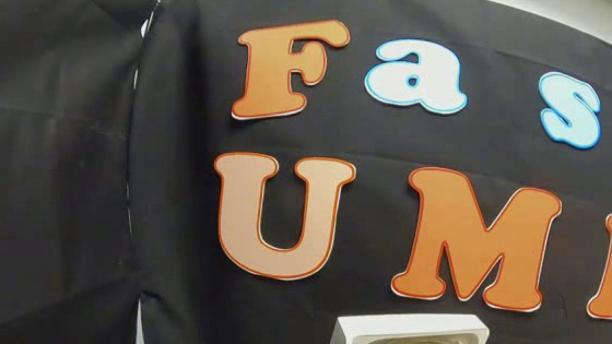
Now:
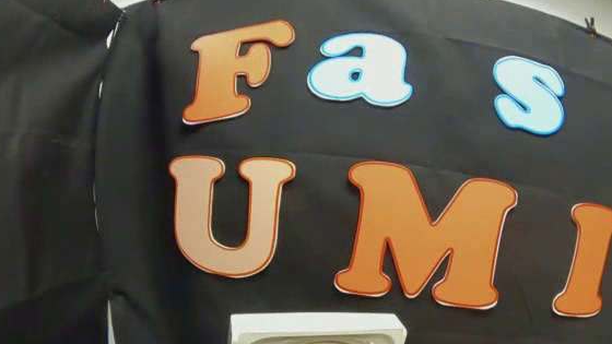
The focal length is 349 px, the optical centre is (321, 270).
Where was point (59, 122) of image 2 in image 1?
[95, 109]
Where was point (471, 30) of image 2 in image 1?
[517, 44]
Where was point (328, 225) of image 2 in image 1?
[385, 228]
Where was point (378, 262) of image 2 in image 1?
[435, 266]
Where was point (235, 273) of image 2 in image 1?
[285, 275]
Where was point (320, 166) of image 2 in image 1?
[378, 169]
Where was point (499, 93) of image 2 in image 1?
[545, 107]
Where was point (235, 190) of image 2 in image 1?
[290, 190]
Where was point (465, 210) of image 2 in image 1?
[515, 217]
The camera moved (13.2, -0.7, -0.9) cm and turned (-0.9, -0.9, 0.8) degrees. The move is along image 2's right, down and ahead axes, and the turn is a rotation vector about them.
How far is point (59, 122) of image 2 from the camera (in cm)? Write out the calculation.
Same point in image 1: (95, 109)
Lens distortion: too large to triangulate
Depth by eye ≈ 60.4 cm
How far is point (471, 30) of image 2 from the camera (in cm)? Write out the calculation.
Same point in image 1: (517, 44)
Lens distortion: too large to triangulate
Depth by eye ≈ 58.6 cm
